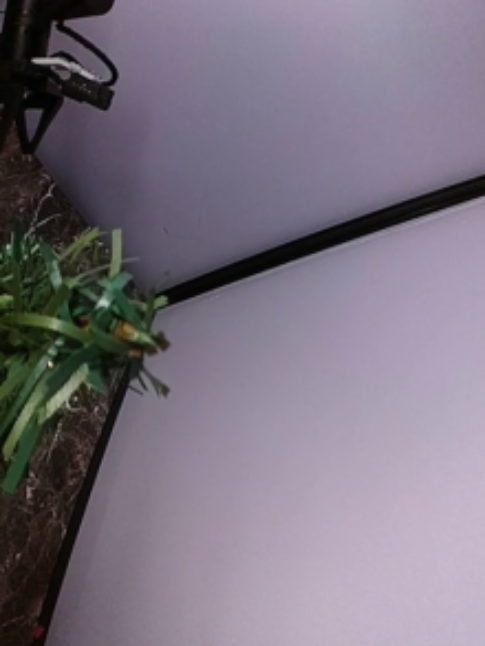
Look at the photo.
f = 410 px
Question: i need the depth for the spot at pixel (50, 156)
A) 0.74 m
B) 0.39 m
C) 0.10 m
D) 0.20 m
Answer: A)

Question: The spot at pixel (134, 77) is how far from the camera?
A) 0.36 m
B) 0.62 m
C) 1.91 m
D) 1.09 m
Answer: B)

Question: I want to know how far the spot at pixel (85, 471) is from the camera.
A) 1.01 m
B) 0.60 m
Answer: B)

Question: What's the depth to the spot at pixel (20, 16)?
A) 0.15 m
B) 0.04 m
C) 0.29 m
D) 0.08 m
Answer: C)

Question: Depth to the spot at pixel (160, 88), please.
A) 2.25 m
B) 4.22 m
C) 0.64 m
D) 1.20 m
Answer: C)

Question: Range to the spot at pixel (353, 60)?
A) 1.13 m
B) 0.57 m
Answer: B)

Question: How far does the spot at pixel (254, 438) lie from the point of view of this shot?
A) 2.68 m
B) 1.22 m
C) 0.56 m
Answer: C)

